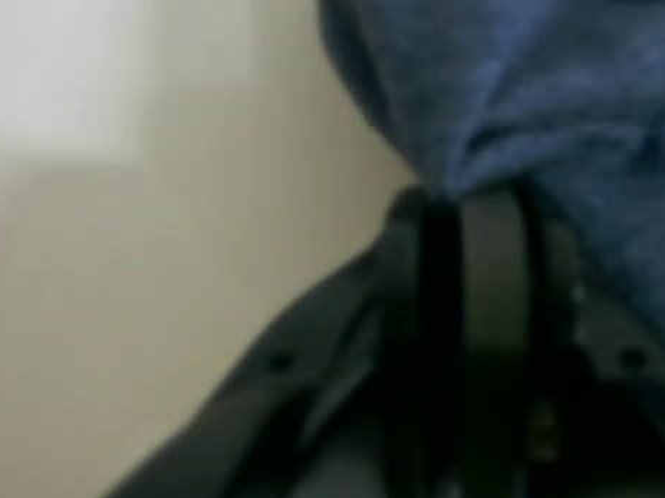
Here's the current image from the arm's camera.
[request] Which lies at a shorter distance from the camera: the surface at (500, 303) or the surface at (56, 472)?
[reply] The surface at (500, 303) sits closer.
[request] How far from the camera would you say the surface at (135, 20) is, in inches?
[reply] 5.5 in.
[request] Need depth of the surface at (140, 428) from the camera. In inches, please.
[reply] Its depth is about 5.5 in.
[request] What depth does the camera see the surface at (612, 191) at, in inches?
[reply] That's 4.4 in.
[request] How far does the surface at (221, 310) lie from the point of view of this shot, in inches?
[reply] The surface at (221, 310) sits about 5.4 in away.
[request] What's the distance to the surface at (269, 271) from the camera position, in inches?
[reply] Roughly 5.4 in.
